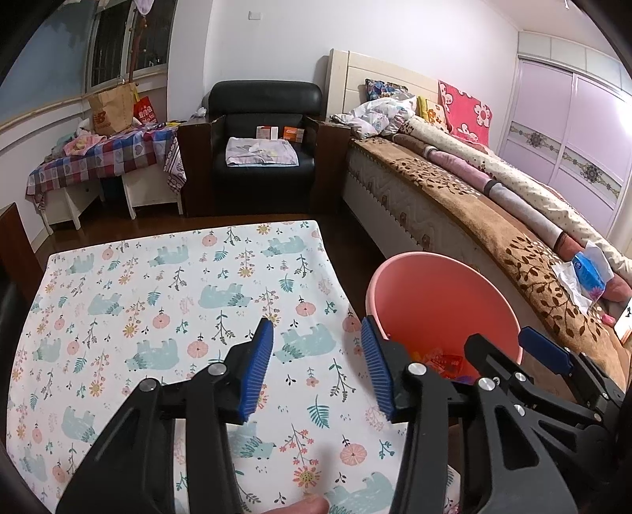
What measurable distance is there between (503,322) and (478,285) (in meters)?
0.072

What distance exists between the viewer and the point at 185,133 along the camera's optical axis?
944 mm

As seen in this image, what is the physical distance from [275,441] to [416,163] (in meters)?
1.033

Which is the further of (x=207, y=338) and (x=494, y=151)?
(x=494, y=151)

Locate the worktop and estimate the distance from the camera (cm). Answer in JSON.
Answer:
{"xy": [119, 276], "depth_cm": 26.3}

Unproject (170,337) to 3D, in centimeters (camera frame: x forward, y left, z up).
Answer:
(21.7, 15.7, -8.3)

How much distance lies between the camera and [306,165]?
119.6cm

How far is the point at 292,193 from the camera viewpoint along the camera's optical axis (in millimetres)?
1292

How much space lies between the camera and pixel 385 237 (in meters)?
1.001

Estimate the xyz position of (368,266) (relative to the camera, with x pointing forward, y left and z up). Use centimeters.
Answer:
(111.6, -23.9, -2.7)

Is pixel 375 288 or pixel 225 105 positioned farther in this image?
pixel 225 105

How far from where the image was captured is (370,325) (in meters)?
0.107

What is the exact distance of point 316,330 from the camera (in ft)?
0.835

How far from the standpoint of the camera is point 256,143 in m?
1.222

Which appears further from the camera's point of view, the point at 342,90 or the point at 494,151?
the point at 494,151

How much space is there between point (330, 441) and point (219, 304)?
189 millimetres

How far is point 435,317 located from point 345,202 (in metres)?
1.150

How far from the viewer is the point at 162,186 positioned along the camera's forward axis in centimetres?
113.4
